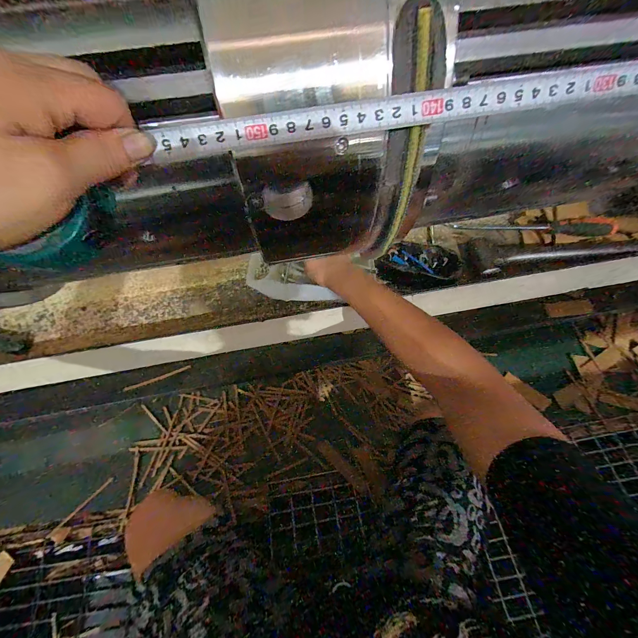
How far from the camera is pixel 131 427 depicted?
830 millimetres

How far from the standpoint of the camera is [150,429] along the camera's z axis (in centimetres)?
83.1

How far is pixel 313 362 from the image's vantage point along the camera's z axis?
881 mm

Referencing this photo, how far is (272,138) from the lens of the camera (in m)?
0.162

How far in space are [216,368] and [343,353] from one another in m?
0.398

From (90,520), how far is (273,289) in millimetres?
819

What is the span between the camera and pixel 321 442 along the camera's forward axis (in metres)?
0.821

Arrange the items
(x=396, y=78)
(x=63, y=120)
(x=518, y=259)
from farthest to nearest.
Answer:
1. (x=518, y=259)
2. (x=396, y=78)
3. (x=63, y=120)

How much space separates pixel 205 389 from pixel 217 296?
1.453ft

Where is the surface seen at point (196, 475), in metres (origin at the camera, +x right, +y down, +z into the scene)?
(-0.339, 0.434, 0.784)

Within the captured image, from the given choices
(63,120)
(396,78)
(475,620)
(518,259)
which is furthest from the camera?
(518,259)

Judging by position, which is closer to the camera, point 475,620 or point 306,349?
point 475,620

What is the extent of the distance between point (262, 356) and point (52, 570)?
0.740m

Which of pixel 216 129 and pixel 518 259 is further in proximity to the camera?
pixel 518 259

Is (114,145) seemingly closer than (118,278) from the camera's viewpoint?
Yes

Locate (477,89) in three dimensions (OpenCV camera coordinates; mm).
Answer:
(88, -128, 157)

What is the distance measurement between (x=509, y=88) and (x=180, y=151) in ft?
0.619

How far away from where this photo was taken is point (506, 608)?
0.387 metres

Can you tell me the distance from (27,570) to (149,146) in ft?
3.678

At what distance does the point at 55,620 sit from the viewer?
0.657m

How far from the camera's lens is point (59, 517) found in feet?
2.461

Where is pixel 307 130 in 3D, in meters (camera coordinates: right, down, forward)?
(-0.007, -0.107, 0.161)

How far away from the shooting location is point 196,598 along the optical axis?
428 mm
